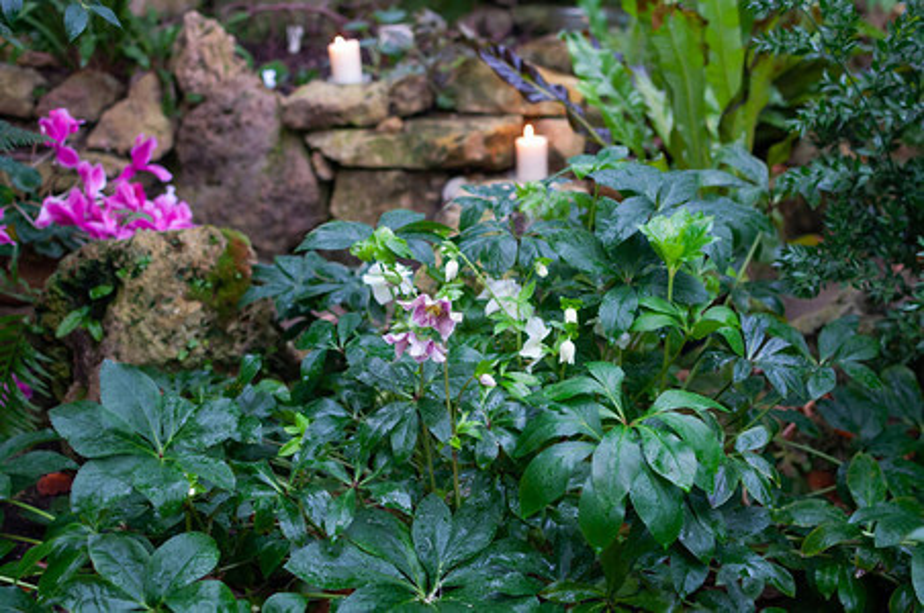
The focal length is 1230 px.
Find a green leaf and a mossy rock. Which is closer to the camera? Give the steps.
Green leaf: pixel (683, 84), depth ~ 214.5 cm
Mossy rock: pixel (156, 305), depth ~ 171.3 cm
Comparison: 171.3 < 214.5
Closer: mossy rock
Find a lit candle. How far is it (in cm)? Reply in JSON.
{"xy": [532, 156], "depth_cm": 214.8}
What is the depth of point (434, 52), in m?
2.51
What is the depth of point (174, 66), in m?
2.44
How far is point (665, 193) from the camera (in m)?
1.47
